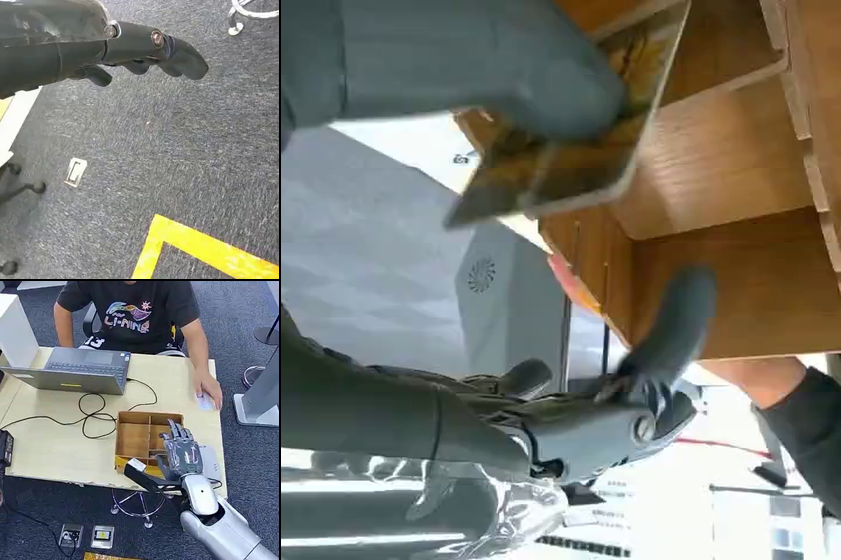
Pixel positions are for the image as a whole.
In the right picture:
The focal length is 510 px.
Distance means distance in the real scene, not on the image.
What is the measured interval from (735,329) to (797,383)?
53.3 cm

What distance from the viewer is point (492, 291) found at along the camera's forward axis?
4.090 feet

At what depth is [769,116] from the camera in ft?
0.578

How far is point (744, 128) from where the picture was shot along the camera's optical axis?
18.3cm

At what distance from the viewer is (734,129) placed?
0.185 metres

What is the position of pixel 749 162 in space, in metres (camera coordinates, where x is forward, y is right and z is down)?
(0.194, 0.074, -0.046)

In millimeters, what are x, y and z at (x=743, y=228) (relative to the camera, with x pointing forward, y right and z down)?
(216, 80, -23)

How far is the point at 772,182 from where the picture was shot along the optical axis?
0.198 m

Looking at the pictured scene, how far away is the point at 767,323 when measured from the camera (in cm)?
19.6

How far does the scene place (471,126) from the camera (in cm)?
16.1

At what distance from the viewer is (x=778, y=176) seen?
7.67 inches

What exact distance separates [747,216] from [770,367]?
50.2 centimetres

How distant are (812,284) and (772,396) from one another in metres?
0.534

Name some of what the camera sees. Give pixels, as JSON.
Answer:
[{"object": "yellow patterned card", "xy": [560, 163]}]
